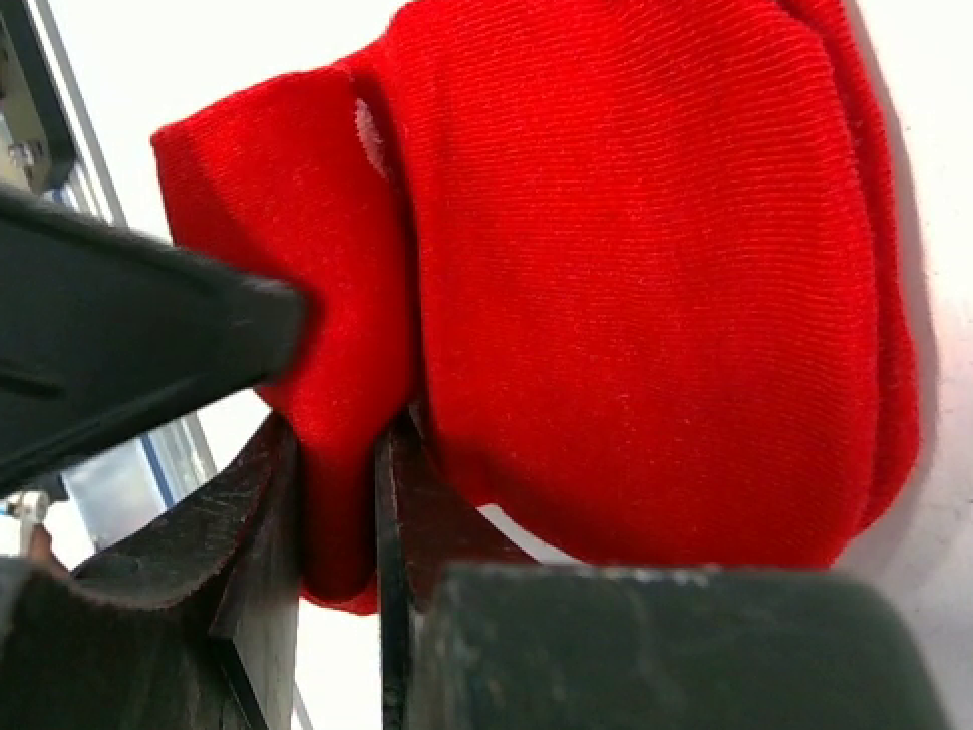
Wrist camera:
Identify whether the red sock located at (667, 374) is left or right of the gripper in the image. Right
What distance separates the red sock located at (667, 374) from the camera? 9 cm
